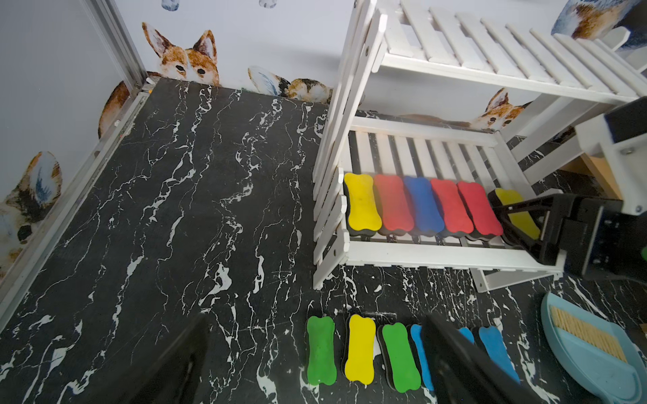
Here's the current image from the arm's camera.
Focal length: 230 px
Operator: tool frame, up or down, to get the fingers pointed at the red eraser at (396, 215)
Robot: down
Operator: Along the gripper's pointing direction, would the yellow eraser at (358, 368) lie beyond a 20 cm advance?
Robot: nope
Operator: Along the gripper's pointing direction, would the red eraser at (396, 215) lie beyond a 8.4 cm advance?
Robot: yep
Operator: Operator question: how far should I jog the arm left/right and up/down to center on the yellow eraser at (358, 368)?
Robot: right: 5.4 cm, then down: 22.6 cm
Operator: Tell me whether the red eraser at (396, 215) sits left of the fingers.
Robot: nope
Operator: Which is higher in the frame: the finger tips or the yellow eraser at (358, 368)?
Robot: the finger tips
